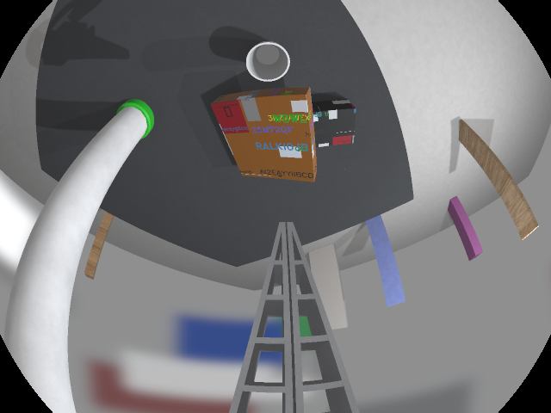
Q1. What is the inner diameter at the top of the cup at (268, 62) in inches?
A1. 1.9

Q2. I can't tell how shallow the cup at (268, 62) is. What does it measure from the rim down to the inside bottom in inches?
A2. 3.0

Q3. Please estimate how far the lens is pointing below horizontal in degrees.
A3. 36

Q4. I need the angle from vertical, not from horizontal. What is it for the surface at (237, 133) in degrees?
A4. 71

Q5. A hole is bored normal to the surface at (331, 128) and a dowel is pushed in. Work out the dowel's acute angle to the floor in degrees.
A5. 90

